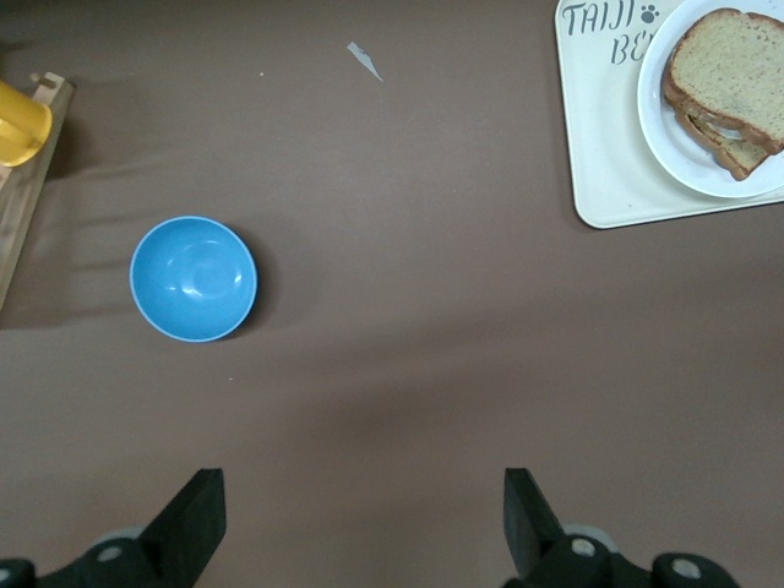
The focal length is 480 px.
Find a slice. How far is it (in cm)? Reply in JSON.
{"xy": [725, 67], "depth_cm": 47.8}
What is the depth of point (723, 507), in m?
0.59
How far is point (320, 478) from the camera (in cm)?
58.4
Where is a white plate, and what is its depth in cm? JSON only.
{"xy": [692, 165], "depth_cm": 53.7}
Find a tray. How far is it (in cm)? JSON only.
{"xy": [621, 186], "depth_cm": 54.2}
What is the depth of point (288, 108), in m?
0.53
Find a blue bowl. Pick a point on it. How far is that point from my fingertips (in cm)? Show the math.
Where the fingertips would meet: pixel (366, 478), depth ≈ 16.4 cm
Blue bowl: pixel (194, 281), depth ≈ 54.6 cm
Ahead = object depth - fingertip depth = 54.6 - 16.4 = 38.2 cm
Right of the fingertips ≈ -22.3 cm
Down from the fingertips ≈ -8.3 cm
Straight-line distance = sqrt(ahead^2 + right^2 + down^2) = sqrt(38.2^2 + (-22.3)^2 + (-8.3)^2) = 45.0 cm
